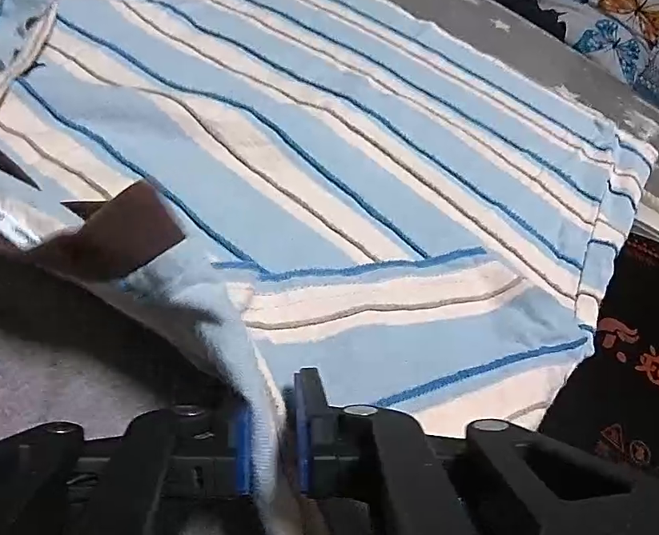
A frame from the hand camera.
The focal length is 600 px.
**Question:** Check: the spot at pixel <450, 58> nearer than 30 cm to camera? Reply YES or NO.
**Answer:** NO

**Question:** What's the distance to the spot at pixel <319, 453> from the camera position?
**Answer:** 10.4 cm

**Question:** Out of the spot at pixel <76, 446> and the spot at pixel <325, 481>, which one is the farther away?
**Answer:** The spot at pixel <325, 481>

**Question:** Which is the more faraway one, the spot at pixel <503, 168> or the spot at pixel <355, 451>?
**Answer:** The spot at pixel <503, 168>

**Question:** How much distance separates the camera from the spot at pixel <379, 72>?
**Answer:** 36.4 cm

